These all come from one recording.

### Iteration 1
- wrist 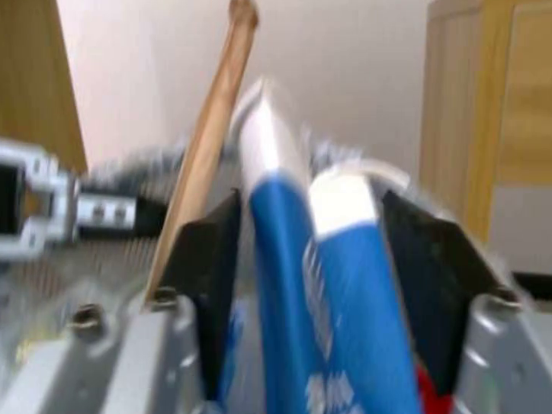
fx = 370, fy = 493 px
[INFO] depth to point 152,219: 18.6 centimetres
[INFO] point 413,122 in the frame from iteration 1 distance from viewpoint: 77.9 centimetres

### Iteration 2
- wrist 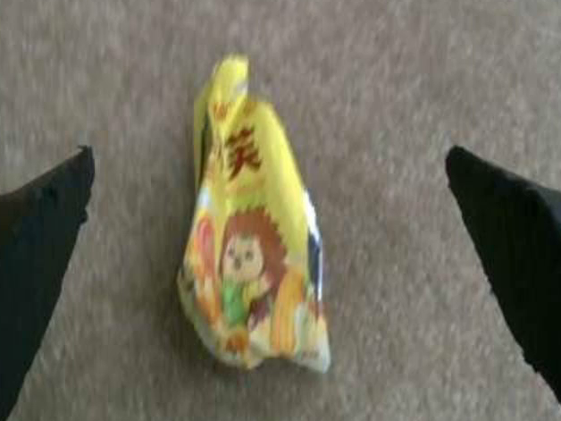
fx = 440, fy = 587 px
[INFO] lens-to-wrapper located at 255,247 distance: 17.6 centimetres
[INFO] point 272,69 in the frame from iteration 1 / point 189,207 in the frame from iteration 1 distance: 70.3 centimetres

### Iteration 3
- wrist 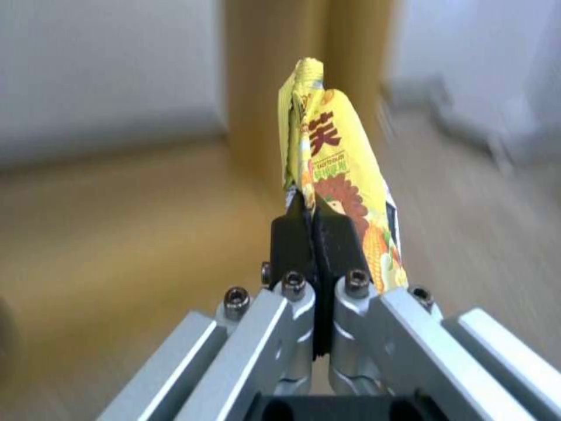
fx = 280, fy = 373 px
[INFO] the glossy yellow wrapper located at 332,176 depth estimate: 14.7 centimetres
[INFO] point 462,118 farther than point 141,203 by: 51.1 centimetres
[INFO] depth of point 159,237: 44.5 centimetres
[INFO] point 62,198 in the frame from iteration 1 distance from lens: 16.0 centimetres
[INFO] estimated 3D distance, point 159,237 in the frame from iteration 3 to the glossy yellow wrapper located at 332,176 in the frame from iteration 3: 37.5 centimetres
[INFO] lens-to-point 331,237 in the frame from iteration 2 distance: 20.8 centimetres
